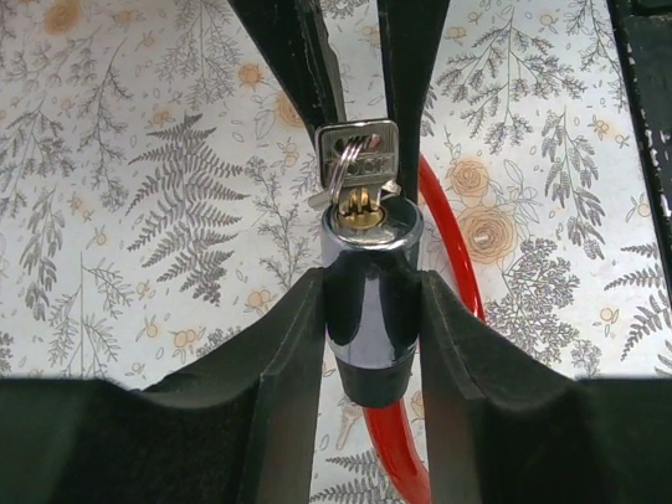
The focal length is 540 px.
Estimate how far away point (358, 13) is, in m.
0.431
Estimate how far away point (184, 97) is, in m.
0.437
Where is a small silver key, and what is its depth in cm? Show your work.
Pixel: (355, 147)
Opposite edges: (320, 167), (398, 160)
Size in the image = √((398 - 320)² + (167 - 160)²) = 78 px
Real size ≈ 1.8 cm
Distance from the camera = focal length · real size / size in the image = 540 · 1.8 / 78 = 12.5 cm
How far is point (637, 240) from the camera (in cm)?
34.0
